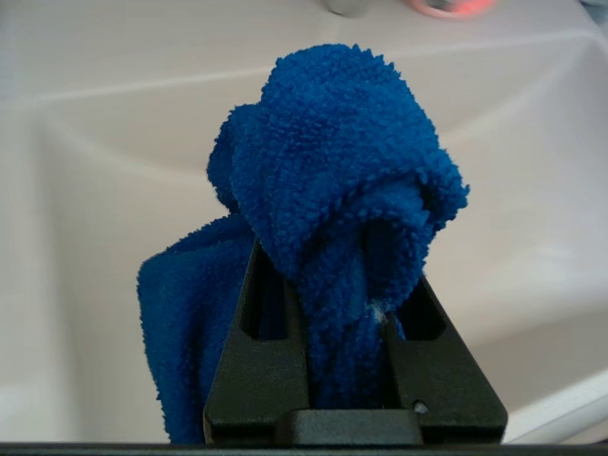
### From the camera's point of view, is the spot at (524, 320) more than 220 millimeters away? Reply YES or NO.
YES

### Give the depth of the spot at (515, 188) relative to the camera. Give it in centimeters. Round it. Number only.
50

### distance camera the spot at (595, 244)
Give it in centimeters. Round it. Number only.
46

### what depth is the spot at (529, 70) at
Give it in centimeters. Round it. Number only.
50

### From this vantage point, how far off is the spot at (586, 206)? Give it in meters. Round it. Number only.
0.48

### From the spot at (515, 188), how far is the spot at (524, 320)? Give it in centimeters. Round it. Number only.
16

